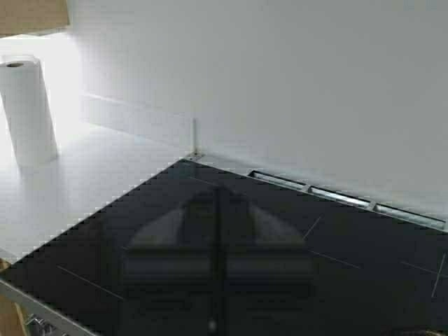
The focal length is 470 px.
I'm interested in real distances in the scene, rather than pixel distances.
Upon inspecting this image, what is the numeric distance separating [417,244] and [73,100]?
3.267ft

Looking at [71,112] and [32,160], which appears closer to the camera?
[32,160]

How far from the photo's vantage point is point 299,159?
104.1cm

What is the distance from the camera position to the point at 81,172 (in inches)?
43.36

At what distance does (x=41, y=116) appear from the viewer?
110.0 centimetres

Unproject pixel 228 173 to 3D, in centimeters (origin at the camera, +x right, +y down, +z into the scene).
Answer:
(0.7, -2.5, 108.6)

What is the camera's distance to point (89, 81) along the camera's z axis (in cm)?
127.8

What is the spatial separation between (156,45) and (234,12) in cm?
23.1

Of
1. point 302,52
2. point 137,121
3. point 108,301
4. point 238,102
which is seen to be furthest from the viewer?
point 137,121

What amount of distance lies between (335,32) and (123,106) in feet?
1.998

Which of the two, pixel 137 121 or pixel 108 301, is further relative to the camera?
pixel 137 121

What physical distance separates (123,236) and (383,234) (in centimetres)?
48.3

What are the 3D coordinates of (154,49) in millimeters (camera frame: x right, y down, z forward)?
(-171, -326, 1121)

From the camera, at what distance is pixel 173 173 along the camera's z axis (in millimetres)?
1086

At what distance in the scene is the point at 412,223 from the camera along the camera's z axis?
0.905 metres

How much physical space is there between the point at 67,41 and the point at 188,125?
42.3 centimetres

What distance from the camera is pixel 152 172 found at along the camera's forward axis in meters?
1.097

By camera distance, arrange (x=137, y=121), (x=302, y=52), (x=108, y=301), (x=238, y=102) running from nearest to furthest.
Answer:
(x=108, y=301)
(x=302, y=52)
(x=238, y=102)
(x=137, y=121)

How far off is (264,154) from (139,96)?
1.227 feet

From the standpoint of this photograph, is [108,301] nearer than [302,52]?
Yes

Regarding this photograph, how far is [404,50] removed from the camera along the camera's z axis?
0.838 m

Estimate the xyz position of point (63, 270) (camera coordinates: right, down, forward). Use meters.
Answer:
(-0.272, 0.146, 0.784)

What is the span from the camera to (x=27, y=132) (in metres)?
1.092
